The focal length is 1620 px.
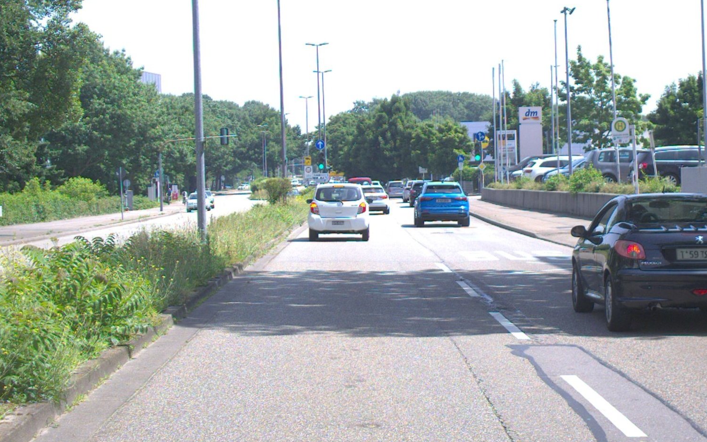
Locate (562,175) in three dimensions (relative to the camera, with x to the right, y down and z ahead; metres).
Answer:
(9.72, -2.08, 75.39)

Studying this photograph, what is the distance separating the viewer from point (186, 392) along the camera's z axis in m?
11.6

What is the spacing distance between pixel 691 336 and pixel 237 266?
418 inches

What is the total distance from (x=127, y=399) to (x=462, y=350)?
13.4 ft

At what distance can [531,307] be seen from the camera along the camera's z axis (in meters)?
19.6

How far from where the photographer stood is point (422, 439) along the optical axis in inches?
378

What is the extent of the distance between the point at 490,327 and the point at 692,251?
2682 millimetres

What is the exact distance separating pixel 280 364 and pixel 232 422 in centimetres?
317

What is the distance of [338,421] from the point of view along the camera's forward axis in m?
10.3

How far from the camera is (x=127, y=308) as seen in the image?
12.8 meters

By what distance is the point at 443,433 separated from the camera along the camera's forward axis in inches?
389

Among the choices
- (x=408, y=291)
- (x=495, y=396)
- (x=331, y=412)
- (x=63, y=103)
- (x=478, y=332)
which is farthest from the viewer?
(x=63, y=103)

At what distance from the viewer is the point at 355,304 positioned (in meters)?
20.1

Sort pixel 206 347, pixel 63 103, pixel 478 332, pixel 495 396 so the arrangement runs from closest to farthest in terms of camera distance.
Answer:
1. pixel 495 396
2. pixel 206 347
3. pixel 478 332
4. pixel 63 103

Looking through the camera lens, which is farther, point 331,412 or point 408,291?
point 408,291

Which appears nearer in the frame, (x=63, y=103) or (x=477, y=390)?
(x=477, y=390)

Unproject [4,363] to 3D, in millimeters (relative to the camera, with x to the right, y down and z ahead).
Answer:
(-2130, 863, 9944)

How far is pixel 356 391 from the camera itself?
11.8m

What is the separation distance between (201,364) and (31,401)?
344 centimetres

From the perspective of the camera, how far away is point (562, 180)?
224 feet

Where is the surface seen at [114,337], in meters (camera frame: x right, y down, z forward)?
(-1.93, 0.94, 13.19)

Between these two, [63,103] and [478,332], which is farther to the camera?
[63,103]

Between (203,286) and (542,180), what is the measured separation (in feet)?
193
